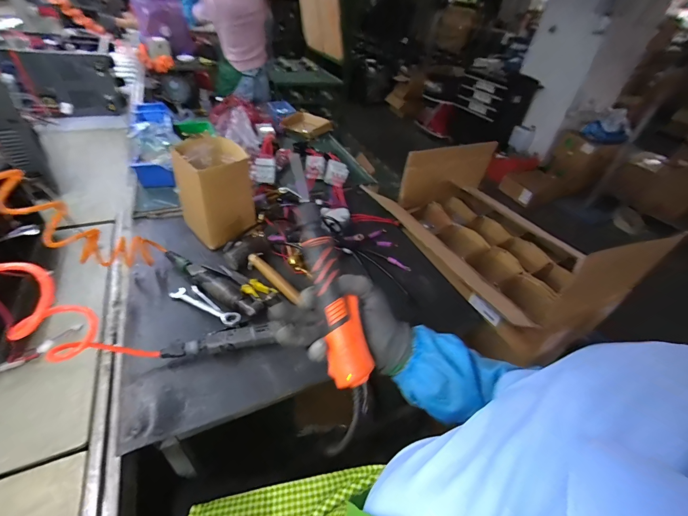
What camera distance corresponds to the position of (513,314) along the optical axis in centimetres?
71.1

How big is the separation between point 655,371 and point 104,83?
1.987 m

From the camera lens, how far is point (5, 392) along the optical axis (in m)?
0.529

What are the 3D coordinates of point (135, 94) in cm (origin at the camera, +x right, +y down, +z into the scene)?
(-118.1, -92.9, 182.7)

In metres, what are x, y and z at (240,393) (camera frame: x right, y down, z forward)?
(-0.180, 0.236, 0.562)

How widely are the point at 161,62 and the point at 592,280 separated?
2.316 m

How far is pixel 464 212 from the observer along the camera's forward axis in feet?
3.997

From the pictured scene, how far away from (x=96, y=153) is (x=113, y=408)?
0.946 meters

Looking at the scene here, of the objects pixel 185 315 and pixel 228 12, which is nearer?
pixel 185 315

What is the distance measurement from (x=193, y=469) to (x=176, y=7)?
2710mm

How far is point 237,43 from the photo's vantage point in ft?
6.856

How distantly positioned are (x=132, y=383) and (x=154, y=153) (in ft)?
2.220

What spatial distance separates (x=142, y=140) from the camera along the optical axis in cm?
92.4

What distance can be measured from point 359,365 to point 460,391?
0.127 m

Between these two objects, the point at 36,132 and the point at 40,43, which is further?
the point at 40,43

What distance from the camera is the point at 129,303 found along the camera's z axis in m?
0.685

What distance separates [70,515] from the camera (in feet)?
1.382

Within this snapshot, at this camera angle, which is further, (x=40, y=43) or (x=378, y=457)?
(x=40, y=43)

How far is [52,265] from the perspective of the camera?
2.291 ft

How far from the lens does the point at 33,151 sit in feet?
2.820

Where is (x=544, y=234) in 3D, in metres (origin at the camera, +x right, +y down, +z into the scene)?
(0.612, -0.071, 0.984)

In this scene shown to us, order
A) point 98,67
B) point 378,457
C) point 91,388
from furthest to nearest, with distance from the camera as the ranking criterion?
1. point 98,67
2. point 378,457
3. point 91,388

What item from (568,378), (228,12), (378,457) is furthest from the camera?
(228,12)
